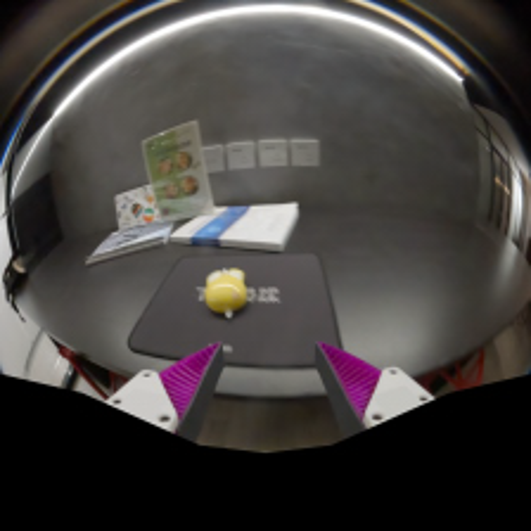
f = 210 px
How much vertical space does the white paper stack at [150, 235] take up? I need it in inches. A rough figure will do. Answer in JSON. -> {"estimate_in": 1}
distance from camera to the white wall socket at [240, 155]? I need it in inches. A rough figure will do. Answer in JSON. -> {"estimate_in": 24}
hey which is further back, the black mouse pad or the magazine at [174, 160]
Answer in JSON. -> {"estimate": "magazine"}
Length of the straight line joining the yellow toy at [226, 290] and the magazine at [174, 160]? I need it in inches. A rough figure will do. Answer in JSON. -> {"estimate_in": 20}
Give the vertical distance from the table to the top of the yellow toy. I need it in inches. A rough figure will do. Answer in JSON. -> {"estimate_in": 2}
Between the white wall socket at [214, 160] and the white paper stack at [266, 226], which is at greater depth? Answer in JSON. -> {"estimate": "white wall socket"}
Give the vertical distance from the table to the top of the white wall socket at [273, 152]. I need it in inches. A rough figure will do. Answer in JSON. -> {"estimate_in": 9}
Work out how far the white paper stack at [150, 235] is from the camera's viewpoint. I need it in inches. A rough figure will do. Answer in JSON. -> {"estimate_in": 22}
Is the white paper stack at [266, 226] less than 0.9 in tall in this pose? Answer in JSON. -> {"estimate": false}
